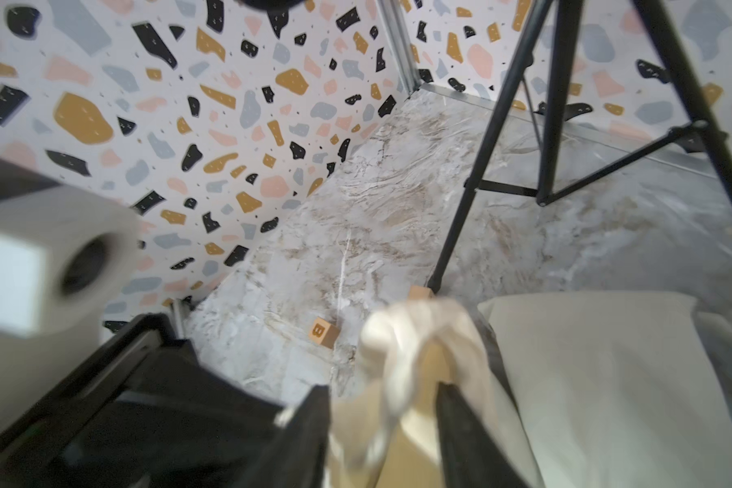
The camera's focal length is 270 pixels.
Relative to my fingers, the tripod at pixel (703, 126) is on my right.
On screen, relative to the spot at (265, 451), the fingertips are higher.
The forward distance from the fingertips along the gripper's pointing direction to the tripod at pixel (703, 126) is 0.181 m.
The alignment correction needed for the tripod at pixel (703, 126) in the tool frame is 0.262 m to the right and 0.067 m up.
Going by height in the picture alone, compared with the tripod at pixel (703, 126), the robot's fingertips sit lower.
